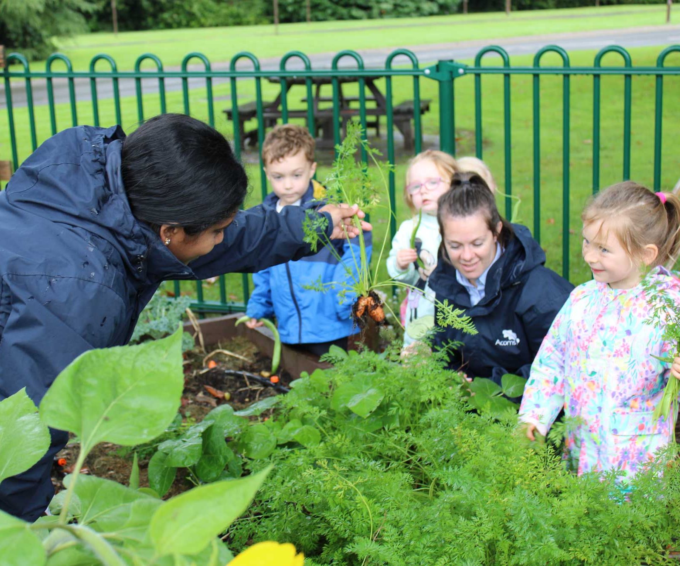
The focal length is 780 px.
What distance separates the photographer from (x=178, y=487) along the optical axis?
2975mm

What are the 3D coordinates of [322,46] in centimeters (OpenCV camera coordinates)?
(-65, -869, 2862)

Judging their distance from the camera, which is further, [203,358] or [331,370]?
[203,358]

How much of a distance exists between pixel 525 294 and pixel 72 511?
238 cm

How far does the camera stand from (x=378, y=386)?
250cm

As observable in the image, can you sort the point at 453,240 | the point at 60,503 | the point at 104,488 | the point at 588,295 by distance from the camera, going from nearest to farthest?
the point at 104,488 → the point at 60,503 → the point at 588,295 → the point at 453,240

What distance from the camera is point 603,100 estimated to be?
1431cm

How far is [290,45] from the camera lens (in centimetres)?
2884

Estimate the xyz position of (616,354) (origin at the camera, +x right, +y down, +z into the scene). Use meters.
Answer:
(0.89, 0.23, 2.50)

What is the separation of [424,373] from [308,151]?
1.80 meters

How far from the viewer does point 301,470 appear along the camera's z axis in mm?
2223

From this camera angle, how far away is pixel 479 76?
4352 millimetres

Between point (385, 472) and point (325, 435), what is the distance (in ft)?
1.41

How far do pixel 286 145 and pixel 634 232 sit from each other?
1924 millimetres

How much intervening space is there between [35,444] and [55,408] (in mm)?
162

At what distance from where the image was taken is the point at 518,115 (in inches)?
534

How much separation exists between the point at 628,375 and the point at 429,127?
1063 cm

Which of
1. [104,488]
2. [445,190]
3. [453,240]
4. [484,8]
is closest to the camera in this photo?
[104,488]

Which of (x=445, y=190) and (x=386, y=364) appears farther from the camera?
(x=445, y=190)

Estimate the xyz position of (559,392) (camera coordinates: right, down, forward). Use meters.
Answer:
(0.76, 0.38, 2.72)

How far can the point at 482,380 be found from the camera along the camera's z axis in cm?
284

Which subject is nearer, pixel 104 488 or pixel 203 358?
pixel 104 488

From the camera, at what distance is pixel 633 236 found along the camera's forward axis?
2467 millimetres
